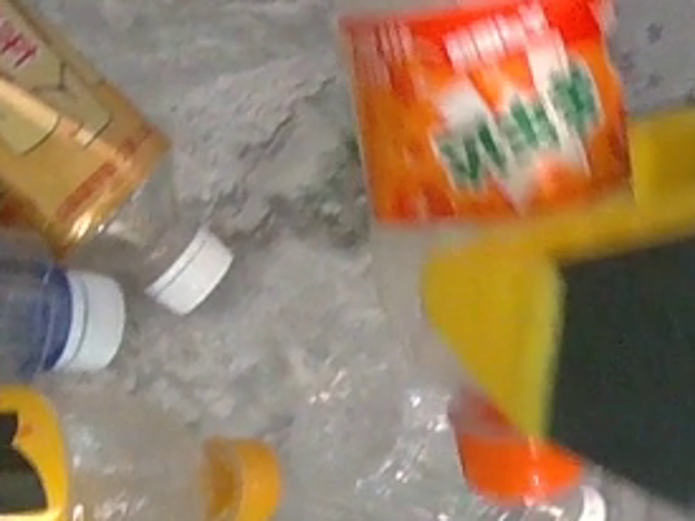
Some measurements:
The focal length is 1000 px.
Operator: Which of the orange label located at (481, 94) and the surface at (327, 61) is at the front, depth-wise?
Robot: The nearer one is the orange label located at (481, 94).
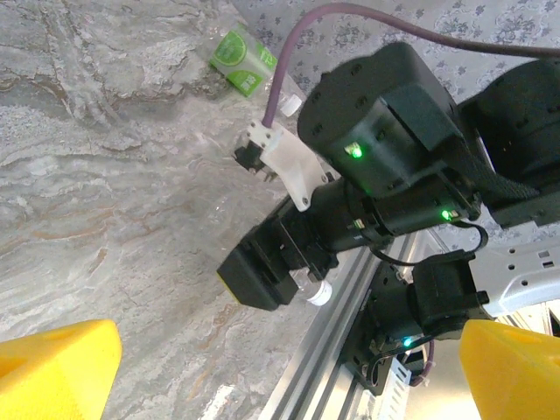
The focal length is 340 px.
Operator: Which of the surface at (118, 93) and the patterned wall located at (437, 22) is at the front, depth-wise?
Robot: The nearer one is the surface at (118, 93).
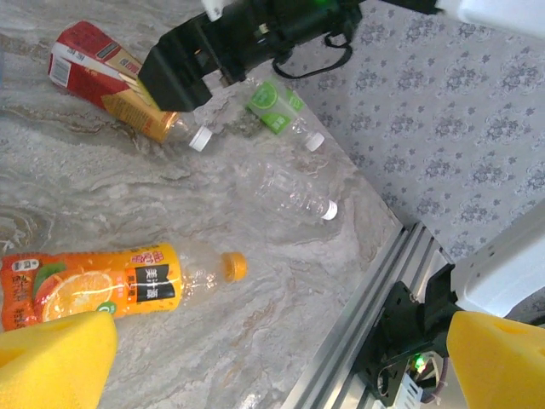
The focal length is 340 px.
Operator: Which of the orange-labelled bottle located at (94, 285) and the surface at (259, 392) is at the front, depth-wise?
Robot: The nearer one is the orange-labelled bottle located at (94, 285).
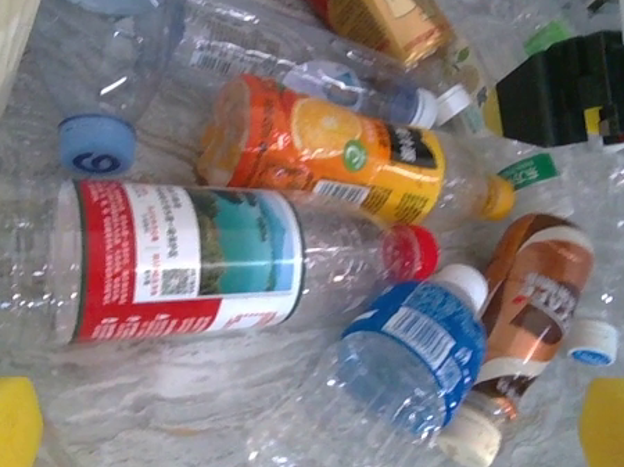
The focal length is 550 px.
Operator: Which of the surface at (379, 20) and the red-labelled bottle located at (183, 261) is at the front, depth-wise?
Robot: The nearer one is the red-labelled bottle located at (183, 261).
